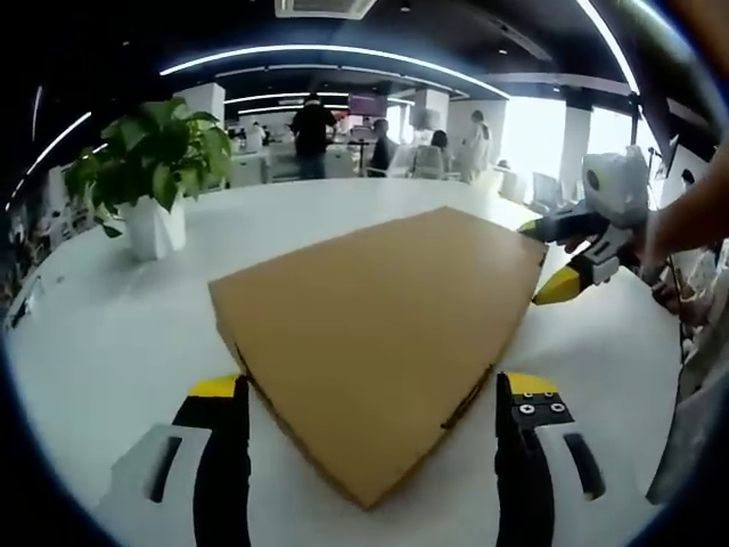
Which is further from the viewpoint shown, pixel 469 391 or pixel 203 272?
pixel 203 272

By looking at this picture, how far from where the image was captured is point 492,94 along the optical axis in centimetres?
406.9

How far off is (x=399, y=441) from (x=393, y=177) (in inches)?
106.86

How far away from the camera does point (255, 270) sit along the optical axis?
0.145 meters

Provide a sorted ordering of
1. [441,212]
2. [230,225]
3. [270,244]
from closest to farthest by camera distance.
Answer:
[441,212]
[270,244]
[230,225]

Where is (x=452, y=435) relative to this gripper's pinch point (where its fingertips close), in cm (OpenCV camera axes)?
(6.1, 7.2, 1.8)

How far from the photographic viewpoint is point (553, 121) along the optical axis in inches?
123.55

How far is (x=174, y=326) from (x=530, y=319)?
437 mm

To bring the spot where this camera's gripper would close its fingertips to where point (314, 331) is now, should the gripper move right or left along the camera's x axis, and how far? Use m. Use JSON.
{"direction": "left", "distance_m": 0.025}

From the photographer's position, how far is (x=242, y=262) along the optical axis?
335 mm

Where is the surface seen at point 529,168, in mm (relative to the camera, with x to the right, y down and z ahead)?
(3252, -2168, 3941)

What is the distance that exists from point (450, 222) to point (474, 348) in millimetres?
180

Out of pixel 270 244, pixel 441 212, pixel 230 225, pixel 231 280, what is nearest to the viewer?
pixel 231 280

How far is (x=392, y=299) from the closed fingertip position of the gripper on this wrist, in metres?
0.038

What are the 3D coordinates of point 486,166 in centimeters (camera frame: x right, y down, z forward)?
(185.6, -171.8, 338.2)

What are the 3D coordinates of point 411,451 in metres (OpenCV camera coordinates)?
(0.012, 0.059, 0.062)

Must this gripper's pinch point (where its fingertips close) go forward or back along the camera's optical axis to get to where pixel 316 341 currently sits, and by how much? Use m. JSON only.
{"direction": "back", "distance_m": 0.022}

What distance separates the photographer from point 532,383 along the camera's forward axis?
83 mm

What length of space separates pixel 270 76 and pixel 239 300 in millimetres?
6136

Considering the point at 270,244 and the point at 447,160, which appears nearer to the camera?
the point at 270,244

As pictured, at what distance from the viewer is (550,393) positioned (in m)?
0.072

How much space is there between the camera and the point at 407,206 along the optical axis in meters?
0.634

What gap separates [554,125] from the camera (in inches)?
124.21

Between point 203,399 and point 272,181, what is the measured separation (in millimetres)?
3148

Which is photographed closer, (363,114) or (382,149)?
(382,149)

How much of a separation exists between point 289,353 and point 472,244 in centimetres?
17.8

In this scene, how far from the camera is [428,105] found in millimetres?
5035
